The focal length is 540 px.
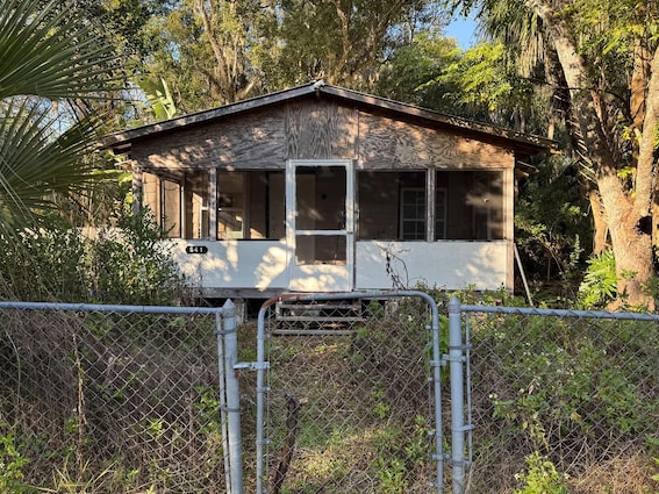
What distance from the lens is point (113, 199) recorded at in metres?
5.47

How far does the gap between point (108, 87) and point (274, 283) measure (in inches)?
253

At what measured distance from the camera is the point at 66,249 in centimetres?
489

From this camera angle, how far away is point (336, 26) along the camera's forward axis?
18804 millimetres

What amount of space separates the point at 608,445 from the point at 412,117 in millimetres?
7287

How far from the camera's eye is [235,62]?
21970 mm

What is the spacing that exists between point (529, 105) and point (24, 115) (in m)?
10.2

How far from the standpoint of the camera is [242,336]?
6976mm

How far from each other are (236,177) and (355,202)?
14.0ft

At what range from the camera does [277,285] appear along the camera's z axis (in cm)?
982

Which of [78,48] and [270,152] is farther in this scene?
[270,152]

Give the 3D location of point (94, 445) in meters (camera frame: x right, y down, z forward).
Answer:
(-1.42, 1.21, 3.32)

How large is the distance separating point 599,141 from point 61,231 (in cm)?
824

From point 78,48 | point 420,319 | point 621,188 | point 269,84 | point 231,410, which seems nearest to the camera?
point 231,410

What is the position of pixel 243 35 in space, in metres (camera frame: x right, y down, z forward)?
(-3.41, -8.40, 21.67)

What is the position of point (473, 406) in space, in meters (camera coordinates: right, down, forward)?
(0.95, 1.05, 3.56)

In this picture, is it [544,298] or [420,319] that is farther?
[544,298]

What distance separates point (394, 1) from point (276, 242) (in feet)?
39.9

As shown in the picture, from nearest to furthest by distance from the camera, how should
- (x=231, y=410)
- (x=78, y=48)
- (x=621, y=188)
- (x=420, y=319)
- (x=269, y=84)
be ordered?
(x=231, y=410)
(x=78, y=48)
(x=420, y=319)
(x=621, y=188)
(x=269, y=84)

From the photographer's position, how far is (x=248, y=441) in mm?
3919

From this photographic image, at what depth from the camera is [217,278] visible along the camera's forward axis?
987cm

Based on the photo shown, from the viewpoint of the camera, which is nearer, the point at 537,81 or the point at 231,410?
the point at 231,410

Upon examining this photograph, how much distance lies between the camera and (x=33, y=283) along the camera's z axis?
4.14 meters
